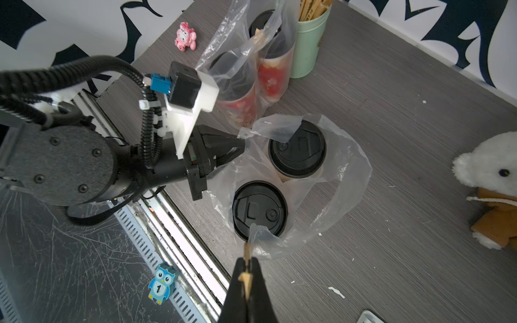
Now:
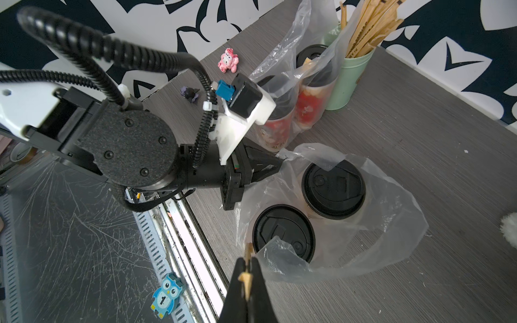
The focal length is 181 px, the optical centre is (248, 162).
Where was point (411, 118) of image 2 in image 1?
[374, 75]
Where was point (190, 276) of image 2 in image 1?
[182, 262]
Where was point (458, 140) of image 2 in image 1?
[417, 92]
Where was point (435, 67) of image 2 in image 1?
[395, 18]
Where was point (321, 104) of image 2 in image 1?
[283, 74]
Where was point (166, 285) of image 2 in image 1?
[160, 275]
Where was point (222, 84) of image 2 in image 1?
[155, 78]
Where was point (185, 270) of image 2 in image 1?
[175, 258]
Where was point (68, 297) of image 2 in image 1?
[67, 303]
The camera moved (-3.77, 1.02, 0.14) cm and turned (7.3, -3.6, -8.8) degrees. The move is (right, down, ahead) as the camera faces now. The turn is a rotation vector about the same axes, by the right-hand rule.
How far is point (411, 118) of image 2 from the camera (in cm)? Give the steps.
Same point in image 1: (374, 75)
Lens distortion: small, but non-square pixels can throw off triangulation
Depth ≈ 45.7 cm
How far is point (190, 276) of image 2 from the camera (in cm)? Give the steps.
Same point in image 1: (182, 262)
Lens distortion: small, but non-square pixels can throw off triangulation
Depth ≈ 41.6 cm
